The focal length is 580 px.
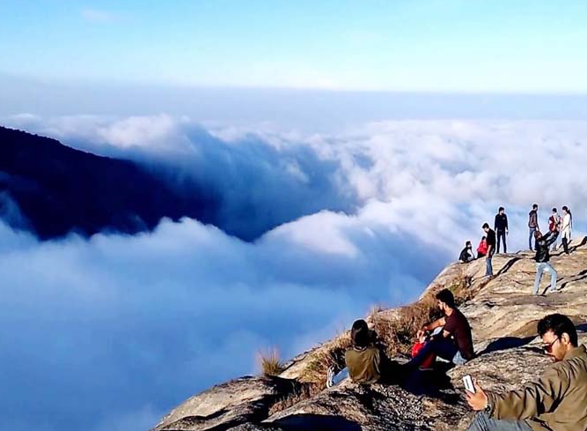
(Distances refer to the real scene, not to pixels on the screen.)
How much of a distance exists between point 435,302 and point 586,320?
12.9 ft

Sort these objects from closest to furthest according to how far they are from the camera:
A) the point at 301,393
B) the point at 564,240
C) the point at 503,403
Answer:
1. the point at 503,403
2. the point at 301,393
3. the point at 564,240

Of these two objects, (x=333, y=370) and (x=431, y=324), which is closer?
(x=431, y=324)

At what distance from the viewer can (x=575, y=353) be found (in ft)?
14.6

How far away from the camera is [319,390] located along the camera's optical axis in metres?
9.58

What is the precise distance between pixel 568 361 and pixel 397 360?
5845mm

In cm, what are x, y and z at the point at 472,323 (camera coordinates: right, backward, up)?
(420, -1354, -252)

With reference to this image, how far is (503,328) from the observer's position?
12.6 m

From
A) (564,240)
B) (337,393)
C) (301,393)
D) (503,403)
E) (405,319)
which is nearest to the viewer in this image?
(503,403)

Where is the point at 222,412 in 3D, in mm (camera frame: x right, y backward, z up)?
(-1160, -9430, -3210)

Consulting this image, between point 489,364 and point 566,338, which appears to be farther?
point 489,364

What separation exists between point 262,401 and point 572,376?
6.09 meters

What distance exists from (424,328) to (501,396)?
4.58 meters

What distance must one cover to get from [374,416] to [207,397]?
4.62 metres

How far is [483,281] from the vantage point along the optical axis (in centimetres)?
1870

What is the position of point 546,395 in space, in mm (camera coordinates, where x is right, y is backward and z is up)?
(1917, -4365, -1357)

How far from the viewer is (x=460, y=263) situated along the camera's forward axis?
23418 millimetres

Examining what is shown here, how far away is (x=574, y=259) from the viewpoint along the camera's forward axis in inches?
774

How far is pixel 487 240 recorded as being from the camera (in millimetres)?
20382

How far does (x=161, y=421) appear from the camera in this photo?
1218 centimetres

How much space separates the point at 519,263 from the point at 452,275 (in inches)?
127

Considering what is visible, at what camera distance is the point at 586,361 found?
4.42m

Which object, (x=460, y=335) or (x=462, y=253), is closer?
(x=460, y=335)
